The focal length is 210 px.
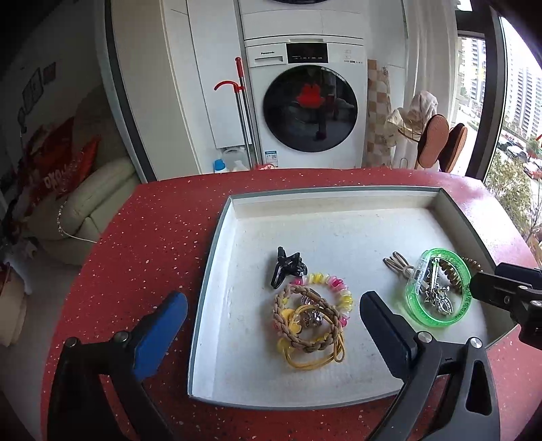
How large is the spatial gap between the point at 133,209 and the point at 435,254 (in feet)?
1.48

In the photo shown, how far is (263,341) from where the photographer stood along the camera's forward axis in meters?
0.15

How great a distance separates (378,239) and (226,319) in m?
0.18

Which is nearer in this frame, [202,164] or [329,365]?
[329,365]

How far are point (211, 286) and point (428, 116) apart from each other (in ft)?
3.29

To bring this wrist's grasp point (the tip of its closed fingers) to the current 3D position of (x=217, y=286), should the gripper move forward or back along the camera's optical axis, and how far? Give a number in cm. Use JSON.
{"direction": "forward", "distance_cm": 4.5}

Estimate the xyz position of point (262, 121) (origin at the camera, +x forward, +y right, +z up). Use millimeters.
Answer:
(1001, -59, 583)

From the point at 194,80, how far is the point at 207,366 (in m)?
1.12

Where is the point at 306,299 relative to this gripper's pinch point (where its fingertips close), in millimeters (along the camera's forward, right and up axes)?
(32, 27, -20)

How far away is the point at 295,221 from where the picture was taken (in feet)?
0.80

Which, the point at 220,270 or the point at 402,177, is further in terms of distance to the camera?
the point at 402,177

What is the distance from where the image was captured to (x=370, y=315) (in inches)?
3.62

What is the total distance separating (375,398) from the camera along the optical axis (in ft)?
0.30

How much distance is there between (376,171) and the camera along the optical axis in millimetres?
316

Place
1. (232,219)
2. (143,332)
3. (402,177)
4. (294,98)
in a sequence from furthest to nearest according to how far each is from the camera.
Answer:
(294,98), (402,177), (232,219), (143,332)

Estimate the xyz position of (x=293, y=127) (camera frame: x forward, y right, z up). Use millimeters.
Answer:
(1004, 108, 554)

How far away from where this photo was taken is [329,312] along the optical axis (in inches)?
5.73

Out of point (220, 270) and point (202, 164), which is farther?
point (202, 164)

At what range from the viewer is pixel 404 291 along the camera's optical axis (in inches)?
6.29

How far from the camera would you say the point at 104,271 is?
225 mm

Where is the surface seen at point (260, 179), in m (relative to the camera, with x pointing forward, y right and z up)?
(0.331, -0.021, 0.085)

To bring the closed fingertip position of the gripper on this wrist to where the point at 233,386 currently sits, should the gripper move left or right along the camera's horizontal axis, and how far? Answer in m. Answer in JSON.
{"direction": "left", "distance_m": 0.030}

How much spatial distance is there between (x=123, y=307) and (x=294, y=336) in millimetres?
194

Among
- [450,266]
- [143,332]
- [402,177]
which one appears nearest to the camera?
[143,332]

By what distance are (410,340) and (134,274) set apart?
0.903 ft

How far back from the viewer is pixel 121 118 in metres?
0.68

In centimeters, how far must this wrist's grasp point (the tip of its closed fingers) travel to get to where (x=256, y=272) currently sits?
7.2
